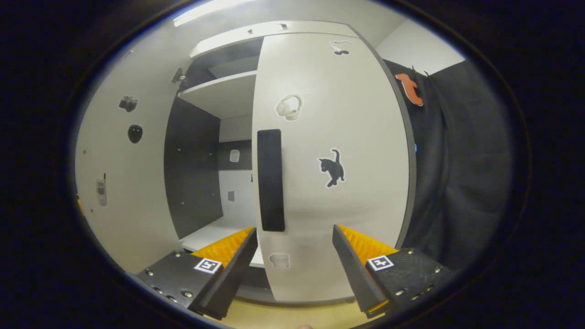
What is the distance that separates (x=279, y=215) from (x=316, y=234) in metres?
0.079

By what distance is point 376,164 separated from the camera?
0.192 m

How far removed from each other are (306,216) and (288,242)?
0.197 feet

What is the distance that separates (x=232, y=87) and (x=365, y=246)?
16.53 inches

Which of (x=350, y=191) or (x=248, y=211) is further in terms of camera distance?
(x=248, y=211)

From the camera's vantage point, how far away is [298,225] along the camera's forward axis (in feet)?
0.657

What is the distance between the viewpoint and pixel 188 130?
1.106ft

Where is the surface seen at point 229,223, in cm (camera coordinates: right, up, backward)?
(-22.4, -22.1, -44.3)

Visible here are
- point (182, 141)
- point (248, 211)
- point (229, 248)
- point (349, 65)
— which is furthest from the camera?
point (248, 211)

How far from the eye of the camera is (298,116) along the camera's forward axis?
199 mm

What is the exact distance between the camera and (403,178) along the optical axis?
0.187 metres

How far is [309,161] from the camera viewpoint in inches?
7.82

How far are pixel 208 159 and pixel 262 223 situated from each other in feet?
1.314

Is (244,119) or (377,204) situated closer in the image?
(377,204)

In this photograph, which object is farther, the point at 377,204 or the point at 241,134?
the point at 241,134

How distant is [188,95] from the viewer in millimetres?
270

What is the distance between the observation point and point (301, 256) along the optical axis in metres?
0.201

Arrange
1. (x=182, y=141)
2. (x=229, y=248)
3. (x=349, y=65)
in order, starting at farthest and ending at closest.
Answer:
(x=182, y=141) > (x=349, y=65) > (x=229, y=248)

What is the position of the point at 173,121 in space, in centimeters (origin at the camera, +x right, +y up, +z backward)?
(-31.3, 13.8, -26.7)

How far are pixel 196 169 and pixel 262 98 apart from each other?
0.342 metres

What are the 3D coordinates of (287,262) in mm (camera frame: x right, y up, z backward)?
(-9, -185, -202)

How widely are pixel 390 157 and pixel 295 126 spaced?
0.156m

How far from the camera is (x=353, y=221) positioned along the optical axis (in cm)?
19.5
